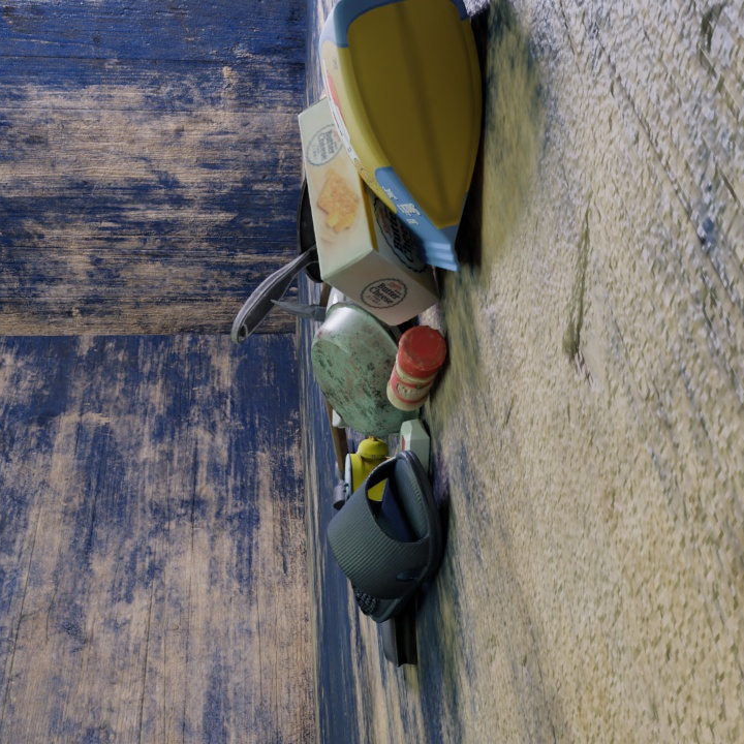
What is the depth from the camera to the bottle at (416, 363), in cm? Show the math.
Edges: (432, 327), (397, 408)
Physical size across the line of sight ≈ 8.0 cm
Size in the image = √((432 − 397)² + (408 − 327)²) = 88 px
Focal length ≈ 950 px
Distance from the camera = focal length × physical size ÷ size in the image = 950 × 8.0 ÷ 88 = 86.4 cm
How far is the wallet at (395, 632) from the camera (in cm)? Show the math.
Edges: (411, 599), (413, 665)
Physical size across the line of sight ≈ 7.3 cm
Size in the image = √((413 − 411)² + (665 − 599)²) = 66 px
Distance from the camera = focal length × physical size ÷ size in the image = 950 × 7.3 ÷ 66 = 105.1 cm
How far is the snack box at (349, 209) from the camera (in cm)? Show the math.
Edges: (299, 116), (424, 312)
Physical size across the line of sight ≈ 21.5 cm
Size in the image = √((424 − 299)² + (312 − 116)²) = 232 px
Distance from the camera = focal length × physical size ÷ size in the image = 950 × 21.5 ÷ 232 = 88.0 cm
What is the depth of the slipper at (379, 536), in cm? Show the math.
Edges: (411, 451), (376, 622)
Physical size across the line of sight ≈ 16.7 cm
Size in the image = √((411 − 376)² + (622 − 451)²) = 175 px
Distance from the camera = focal length × physical size ÷ size in the image = 950 × 16.7 ÷ 175 = 90.7 cm
